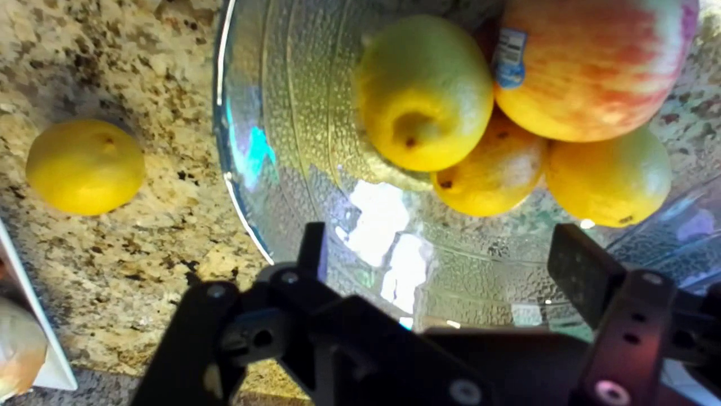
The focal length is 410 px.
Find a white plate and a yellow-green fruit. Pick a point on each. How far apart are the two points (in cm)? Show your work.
White plate: at (56, 376), depth ≈ 41.4 cm
Yellow-green fruit: at (83, 167), depth ≈ 22.6 cm
Gap across the image ≈ 24.7 cm
Depth gap = 41.4 - 22.6 = 18.8 cm
Distance = √(gap across the image² + depth gap²) = √(24.7² + 18.8²) = 31.0 cm
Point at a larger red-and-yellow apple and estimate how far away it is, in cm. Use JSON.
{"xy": [592, 52], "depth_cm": 15.2}
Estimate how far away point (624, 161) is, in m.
0.202
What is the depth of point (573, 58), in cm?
15.4
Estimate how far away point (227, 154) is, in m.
0.155
